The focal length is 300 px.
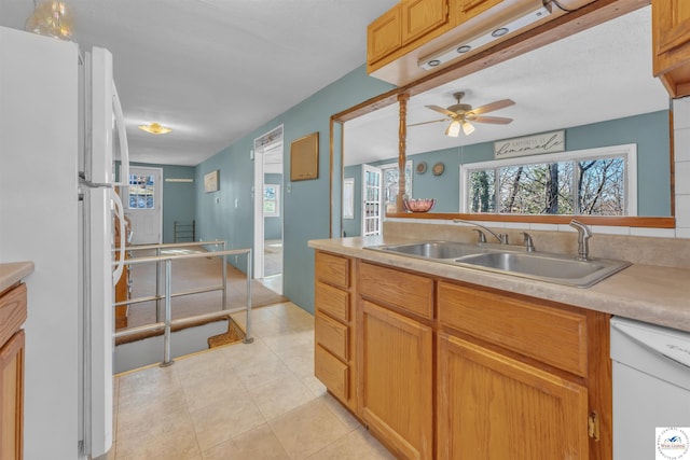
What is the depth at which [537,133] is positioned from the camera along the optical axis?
1.34m

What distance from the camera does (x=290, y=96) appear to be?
3.10m

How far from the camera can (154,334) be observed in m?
2.61

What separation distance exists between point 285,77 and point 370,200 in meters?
1.35

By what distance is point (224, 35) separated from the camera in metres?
2.01

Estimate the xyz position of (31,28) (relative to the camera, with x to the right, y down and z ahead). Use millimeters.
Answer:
(-1347, -867, 1272)

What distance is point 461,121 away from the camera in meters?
1.70

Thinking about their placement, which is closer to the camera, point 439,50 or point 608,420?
point 608,420

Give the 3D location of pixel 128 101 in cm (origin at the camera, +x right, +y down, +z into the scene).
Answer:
(-241, -143, 330)

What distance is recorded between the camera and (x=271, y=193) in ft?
30.9

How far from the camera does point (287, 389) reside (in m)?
1.74

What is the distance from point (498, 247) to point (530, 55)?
0.91m

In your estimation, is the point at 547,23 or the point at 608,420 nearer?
the point at 608,420

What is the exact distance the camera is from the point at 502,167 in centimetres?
148

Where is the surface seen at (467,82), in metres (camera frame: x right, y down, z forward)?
(0.68, -0.83, 1.65)

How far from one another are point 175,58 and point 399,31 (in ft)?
6.05

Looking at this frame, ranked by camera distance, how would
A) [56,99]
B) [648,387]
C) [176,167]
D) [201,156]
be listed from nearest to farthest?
[648,387]
[56,99]
[201,156]
[176,167]

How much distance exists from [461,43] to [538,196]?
2.57 ft

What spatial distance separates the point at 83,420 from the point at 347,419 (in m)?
1.11

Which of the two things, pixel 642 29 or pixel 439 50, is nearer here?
pixel 642 29

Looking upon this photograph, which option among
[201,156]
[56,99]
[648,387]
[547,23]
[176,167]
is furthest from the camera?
[176,167]

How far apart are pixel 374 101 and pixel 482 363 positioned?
6.26 ft

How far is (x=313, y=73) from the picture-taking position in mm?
2566
